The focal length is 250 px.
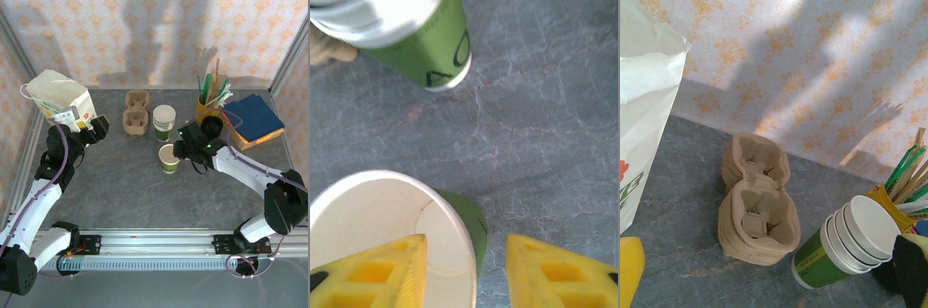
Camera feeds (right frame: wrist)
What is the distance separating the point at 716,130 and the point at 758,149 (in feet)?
0.458

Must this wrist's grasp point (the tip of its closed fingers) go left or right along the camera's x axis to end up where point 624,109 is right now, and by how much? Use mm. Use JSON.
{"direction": "left", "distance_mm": 90}

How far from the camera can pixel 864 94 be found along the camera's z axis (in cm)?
58.8

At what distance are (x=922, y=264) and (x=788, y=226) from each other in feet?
0.964

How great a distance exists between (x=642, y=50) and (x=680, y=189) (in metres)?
0.261

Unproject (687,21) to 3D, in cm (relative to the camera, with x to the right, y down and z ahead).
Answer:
(-14.9, -22.8, 42.4)

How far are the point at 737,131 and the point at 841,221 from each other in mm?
350

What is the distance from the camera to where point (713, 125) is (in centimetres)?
58.0

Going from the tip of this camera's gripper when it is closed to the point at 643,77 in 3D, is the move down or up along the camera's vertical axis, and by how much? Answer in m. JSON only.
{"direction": "up", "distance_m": 0.082}

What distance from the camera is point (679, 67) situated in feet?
0.581

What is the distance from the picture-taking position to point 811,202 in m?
0.558

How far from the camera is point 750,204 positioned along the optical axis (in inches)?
15.08

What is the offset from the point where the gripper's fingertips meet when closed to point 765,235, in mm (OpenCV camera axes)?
(-10, 86, 280)

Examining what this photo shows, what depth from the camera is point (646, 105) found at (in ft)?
0.564

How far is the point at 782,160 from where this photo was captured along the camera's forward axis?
0.451 m

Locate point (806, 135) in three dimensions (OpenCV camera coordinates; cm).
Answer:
(8.4, -4.7, 65.1)

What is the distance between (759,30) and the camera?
17.85 inches

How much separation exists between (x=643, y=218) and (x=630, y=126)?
0.218 m

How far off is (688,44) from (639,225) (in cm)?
26.4

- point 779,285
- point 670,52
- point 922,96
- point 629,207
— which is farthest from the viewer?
point 922,96

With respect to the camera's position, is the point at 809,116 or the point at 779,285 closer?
the point at 779,285

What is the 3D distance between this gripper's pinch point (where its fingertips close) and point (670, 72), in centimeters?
13.8

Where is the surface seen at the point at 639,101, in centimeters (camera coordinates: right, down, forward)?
(-8.8, -3.4, 16.1)

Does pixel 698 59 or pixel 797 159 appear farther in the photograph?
pixel 797 159

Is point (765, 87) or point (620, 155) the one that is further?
point (765, 87)

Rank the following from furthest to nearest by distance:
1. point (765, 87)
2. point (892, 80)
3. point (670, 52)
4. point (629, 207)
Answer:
1. point (892, 80)
2. point (765, 87)
3. point (629, 207)
4. point (670, 52)

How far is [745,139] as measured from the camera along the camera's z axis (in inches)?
17.36
